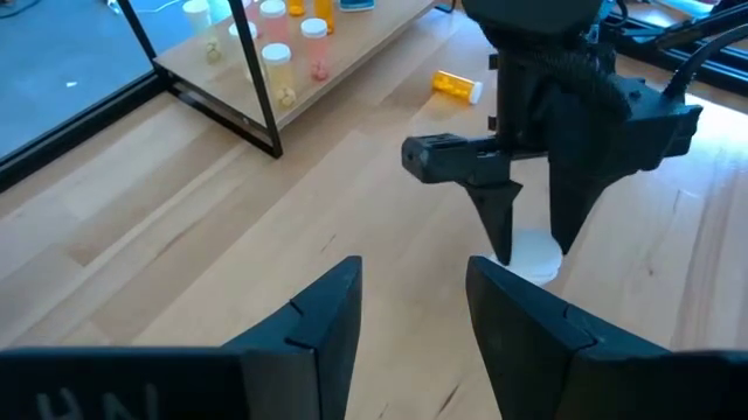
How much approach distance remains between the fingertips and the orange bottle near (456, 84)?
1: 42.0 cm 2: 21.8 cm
1: 42.0 cm

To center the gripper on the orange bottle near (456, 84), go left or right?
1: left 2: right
2: right

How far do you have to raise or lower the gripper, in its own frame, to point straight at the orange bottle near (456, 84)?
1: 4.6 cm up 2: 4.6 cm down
1: 4.6 cm up

